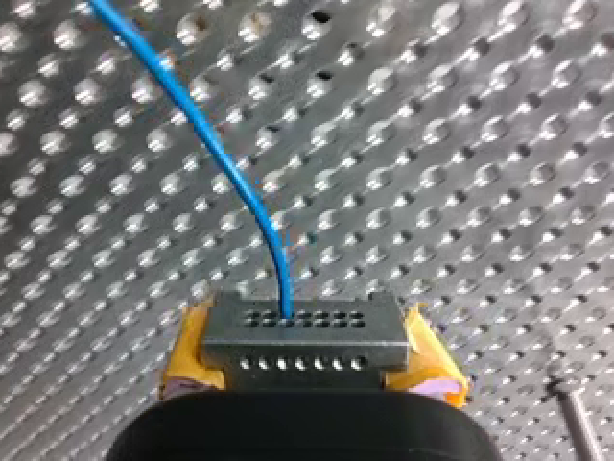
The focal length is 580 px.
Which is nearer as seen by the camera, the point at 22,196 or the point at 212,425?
the point at 212,425

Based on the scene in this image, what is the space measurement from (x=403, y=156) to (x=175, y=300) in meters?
0.13

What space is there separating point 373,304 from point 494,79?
10.8 cm

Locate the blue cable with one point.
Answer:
(223,164)

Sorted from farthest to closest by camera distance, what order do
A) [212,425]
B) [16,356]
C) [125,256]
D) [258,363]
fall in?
[16,356], [125,256], [258,363], [212,425]

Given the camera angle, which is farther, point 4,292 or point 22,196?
point 4,292

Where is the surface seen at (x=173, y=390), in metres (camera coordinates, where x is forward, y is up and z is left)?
(0.112, -0.031, 0.026)

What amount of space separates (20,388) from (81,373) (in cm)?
4.7

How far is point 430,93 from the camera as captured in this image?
0.654 ft

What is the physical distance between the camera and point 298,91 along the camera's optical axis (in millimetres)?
200

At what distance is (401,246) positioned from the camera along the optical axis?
24.5cm

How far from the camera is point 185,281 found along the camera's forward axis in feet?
0.86

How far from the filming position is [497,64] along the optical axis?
19.2 cm

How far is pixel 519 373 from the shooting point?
0.30 metres

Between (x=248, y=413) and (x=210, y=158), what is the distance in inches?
5.98

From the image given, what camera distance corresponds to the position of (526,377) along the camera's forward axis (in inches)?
11.90

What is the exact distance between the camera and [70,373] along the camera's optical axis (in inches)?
12.36

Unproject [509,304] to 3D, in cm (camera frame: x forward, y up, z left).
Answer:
(26.7, -3.4, -9.3)

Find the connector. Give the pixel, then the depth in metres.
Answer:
(306, 333), 0.115 metres
